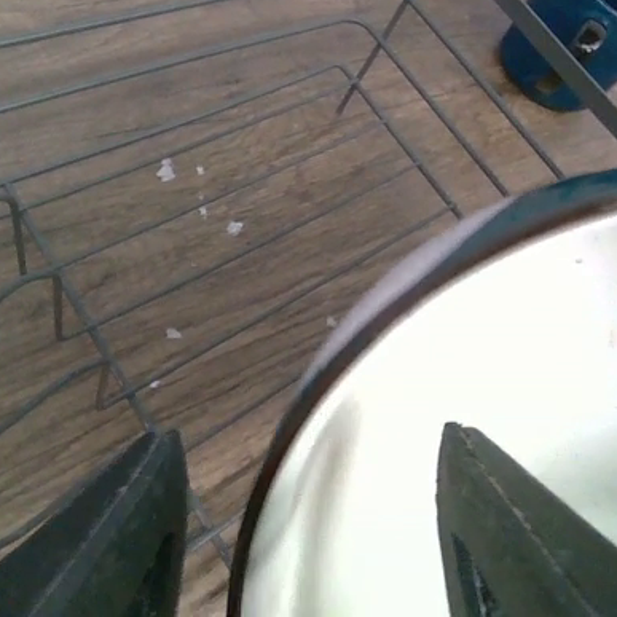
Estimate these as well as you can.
The horizontal and vertical correction to target the mug near (589, 11) is 6.7 inches right and 1.5 inches up.
Counting only the direction the gripper points, the mug near (589, 11) is ahead of the jaw tips by 13.0 inches.
The planar move that aligns the end effector with the bowl near (589, 362) is 2.0 inches right and 0.1 inches up.
